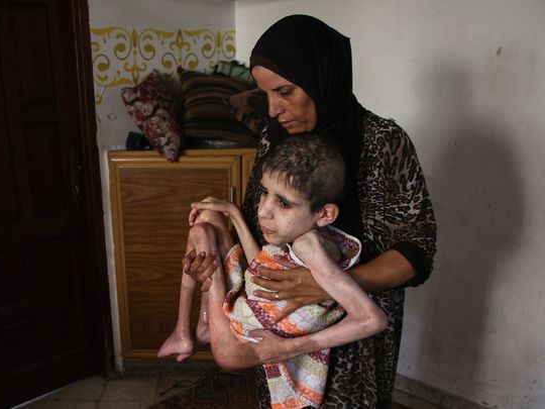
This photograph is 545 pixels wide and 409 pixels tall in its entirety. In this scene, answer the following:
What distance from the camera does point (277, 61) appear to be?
1151 millimetres

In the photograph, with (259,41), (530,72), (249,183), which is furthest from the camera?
(530,72)

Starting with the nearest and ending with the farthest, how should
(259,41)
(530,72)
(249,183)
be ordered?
(259,41) → (249,183) → (530,72)

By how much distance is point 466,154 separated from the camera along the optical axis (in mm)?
2189

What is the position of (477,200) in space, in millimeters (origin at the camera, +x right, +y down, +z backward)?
(870, -17, -2210)

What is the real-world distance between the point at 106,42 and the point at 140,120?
0.38 metres

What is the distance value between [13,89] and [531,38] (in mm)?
2086

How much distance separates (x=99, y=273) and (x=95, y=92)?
89 centimetres

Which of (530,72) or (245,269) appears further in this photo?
(530,72)

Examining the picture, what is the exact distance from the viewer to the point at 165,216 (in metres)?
2.49

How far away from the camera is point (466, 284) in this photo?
2318 millimetres

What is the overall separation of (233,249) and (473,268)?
1.42 meters

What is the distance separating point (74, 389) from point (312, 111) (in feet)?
7.25

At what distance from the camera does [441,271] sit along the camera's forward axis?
7.83ft

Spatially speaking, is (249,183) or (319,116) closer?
(319,116)

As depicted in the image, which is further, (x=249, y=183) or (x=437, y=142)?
(x=437, y=142)

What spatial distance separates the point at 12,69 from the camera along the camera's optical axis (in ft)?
7.21

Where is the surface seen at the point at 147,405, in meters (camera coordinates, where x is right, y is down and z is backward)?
(-0.61, 0.99, -2.56)

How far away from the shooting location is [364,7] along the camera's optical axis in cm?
236

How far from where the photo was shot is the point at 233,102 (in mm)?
2447

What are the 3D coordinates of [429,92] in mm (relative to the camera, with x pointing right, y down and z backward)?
(671, -479, -2229)

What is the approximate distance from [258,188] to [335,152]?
0.97ft

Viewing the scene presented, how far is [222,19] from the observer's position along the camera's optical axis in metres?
2.82
